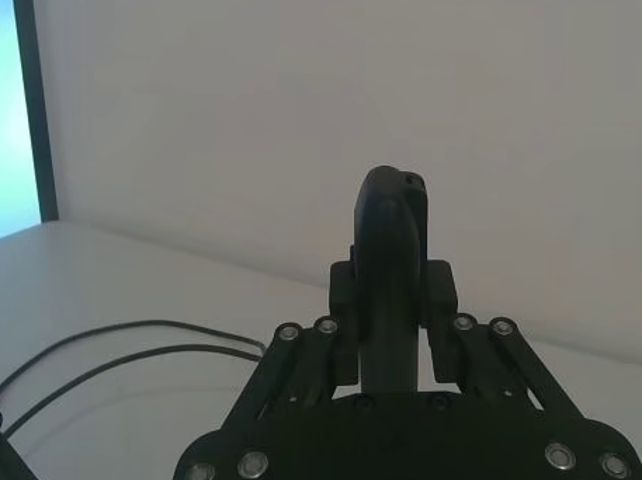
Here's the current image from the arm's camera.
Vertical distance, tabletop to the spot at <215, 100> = 20.2 centimeters
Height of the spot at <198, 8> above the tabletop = 30.4 centimeters
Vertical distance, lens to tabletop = 32.4 centimeters
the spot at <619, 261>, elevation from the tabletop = 9.6 centimeters
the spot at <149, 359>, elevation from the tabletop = 0.0 centimeters
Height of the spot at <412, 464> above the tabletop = 25.6 centimeters
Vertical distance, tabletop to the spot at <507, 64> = 26.9 centimeters
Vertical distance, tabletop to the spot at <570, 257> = 9.0 centimeters
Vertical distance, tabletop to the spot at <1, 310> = 0.0 centimeters
